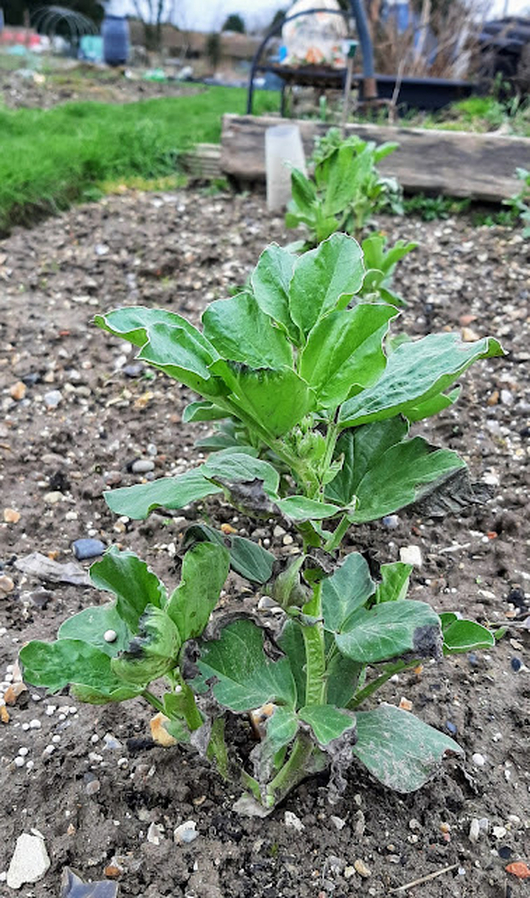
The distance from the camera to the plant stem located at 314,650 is 0.511 meters.
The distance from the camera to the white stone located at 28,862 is 0.545 meters.
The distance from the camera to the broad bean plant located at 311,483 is 0.476 meters.
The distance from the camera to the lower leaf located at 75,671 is 0.504 meters.
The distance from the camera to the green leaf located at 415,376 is 0.471 meters.
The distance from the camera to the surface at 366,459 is 0.517 meters.
